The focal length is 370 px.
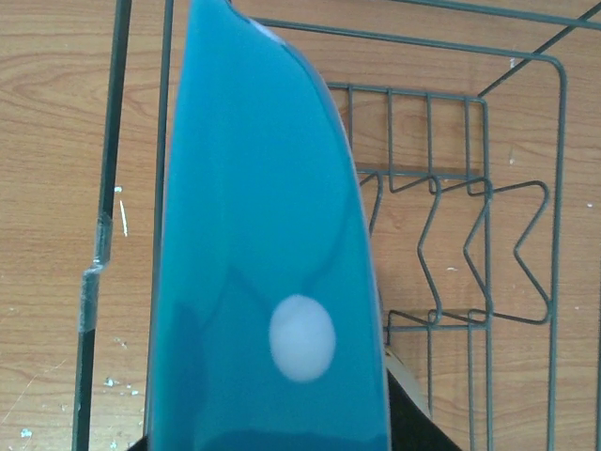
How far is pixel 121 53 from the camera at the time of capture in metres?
0.24

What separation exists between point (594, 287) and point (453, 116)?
0.589 ft

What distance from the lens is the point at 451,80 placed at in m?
0.28

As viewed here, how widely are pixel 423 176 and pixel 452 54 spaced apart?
3.87 inches

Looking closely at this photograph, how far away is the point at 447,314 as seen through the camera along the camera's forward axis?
0.866ft

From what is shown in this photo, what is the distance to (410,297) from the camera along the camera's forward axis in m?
0.27

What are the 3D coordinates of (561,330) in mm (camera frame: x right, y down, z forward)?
(205, 84, 285)

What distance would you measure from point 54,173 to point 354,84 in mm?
211

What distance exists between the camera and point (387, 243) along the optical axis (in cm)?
26.6

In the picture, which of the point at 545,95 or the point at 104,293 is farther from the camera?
the point at 545,95

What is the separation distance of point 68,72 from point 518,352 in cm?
37.7

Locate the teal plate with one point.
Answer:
(273, 264)

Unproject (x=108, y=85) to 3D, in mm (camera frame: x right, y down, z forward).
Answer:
(-126, -91, 240)

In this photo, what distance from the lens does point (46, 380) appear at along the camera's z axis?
0.749 feet

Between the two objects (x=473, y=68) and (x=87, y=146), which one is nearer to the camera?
(x=87, y=146)

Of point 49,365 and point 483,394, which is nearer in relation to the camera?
point 49,365

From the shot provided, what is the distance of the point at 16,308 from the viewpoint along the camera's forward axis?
0.745ft

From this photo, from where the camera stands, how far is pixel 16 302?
0.746 ft
